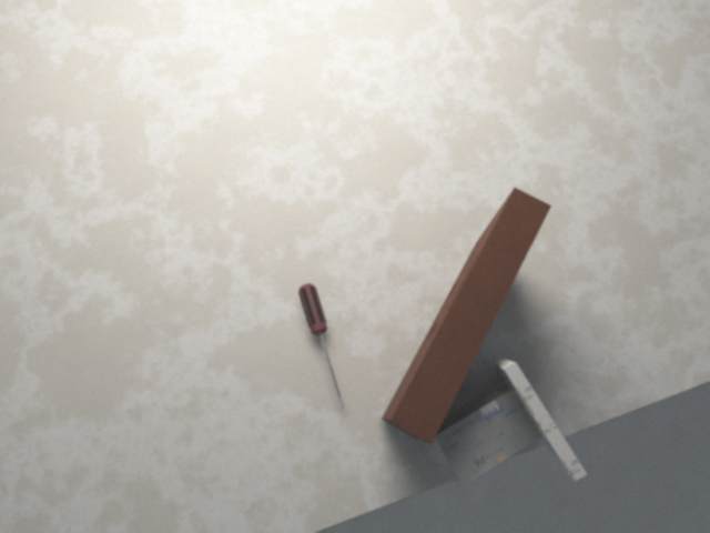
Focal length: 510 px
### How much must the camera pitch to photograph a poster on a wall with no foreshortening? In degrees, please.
73

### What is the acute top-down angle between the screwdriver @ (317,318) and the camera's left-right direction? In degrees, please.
72

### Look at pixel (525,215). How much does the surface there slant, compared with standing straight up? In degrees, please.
90

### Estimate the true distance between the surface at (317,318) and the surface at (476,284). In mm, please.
183

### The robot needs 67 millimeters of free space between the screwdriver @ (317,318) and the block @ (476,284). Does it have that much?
No.

